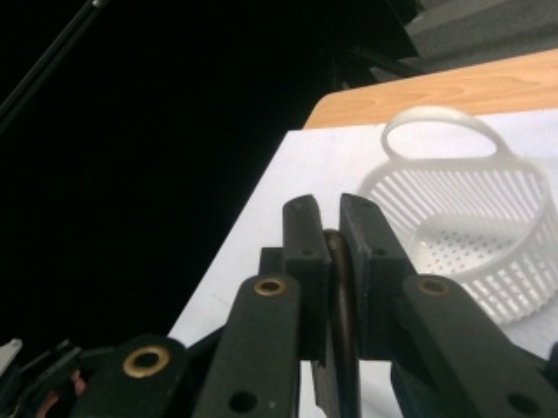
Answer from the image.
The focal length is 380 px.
How far back from the lens is the spot at pixel [438, 124]?

about 42.3 centimetres

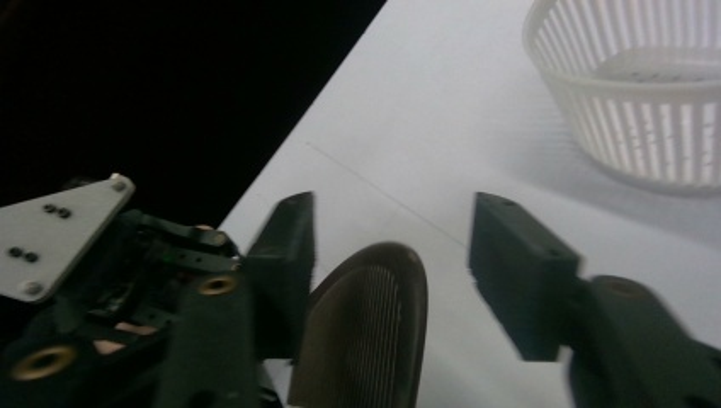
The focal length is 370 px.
How far back from the lens is the spot at pixel [560, 157]?

about 26.0 centimetres

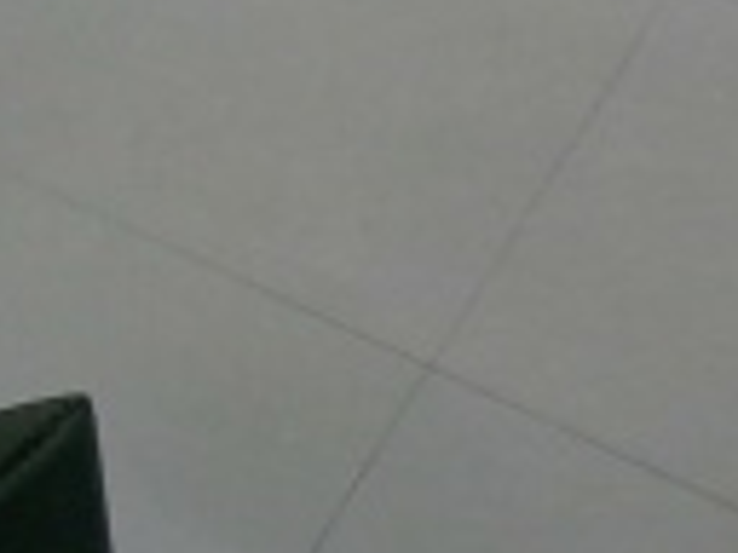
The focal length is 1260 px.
How far back from the lens is the spot at pixel [152, 417]?

about 21.8 centimetres

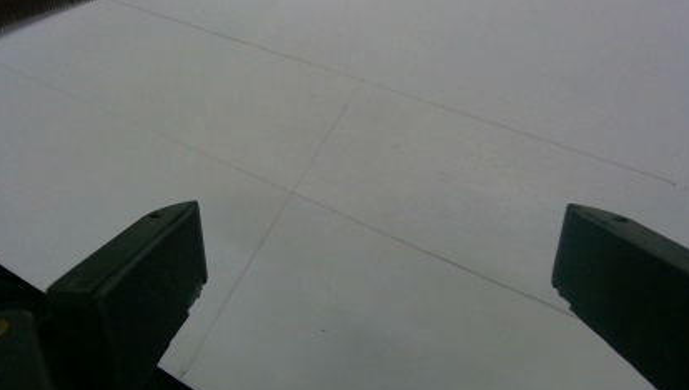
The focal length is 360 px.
How far back from the lens is the spot at pixel [456, 97]?

about 23.3 centimetres

